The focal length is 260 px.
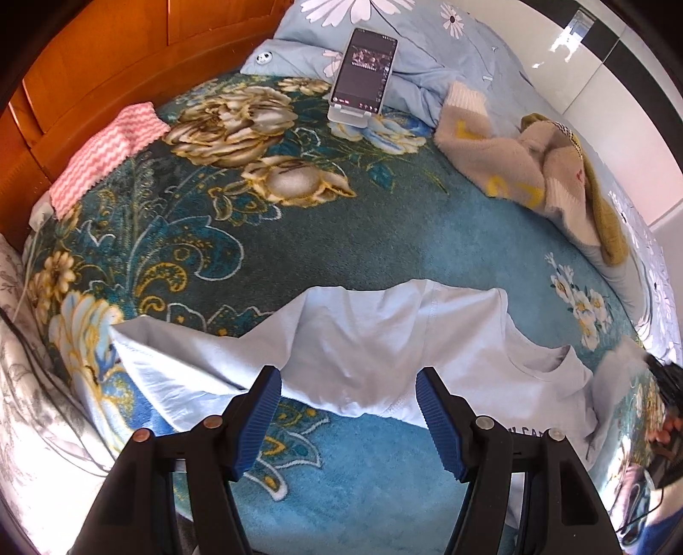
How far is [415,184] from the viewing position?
315 mm

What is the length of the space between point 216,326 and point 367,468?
17.7cm

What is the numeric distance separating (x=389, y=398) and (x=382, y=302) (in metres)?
0.088

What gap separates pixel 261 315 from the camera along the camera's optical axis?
0.219m

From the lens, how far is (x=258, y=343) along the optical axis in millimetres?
173

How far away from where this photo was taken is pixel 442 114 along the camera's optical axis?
1.082 ft

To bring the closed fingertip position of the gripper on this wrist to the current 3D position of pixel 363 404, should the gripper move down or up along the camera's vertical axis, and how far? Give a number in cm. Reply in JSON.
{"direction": "down", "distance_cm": 4.2}

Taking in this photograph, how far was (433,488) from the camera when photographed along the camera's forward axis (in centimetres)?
18.8

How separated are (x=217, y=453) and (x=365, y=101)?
407 millimetres

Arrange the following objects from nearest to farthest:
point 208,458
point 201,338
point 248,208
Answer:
point 208,458, point 201,338, point 248,208

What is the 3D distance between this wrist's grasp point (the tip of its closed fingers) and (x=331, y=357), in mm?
75

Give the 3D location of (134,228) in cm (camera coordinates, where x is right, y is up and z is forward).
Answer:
(-23.4, 7.9, 21.4)

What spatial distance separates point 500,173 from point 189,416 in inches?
18.32

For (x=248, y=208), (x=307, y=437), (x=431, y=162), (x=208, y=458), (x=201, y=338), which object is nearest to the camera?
(x=208, y=458)

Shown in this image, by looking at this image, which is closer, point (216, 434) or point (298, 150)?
point (216, 434)

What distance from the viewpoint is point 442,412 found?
81mm

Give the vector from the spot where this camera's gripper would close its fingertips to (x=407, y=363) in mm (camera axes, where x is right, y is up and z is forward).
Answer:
(53, -20, 81)

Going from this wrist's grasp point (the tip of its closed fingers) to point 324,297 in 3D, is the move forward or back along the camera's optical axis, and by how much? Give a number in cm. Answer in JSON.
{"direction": "forward", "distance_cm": 9.0}

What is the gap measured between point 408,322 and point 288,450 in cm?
15.1

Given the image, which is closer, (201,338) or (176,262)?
(201,338)

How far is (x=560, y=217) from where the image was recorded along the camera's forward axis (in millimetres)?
287

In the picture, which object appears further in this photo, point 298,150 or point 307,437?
point 298,150

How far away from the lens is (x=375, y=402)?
182 mm

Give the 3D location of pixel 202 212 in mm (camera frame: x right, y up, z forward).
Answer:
(-152, 93, 242)

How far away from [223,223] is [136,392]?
7.35 inches

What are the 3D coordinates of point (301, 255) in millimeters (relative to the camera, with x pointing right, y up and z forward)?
(-42, 42, 249)

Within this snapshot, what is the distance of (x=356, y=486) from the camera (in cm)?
18.0
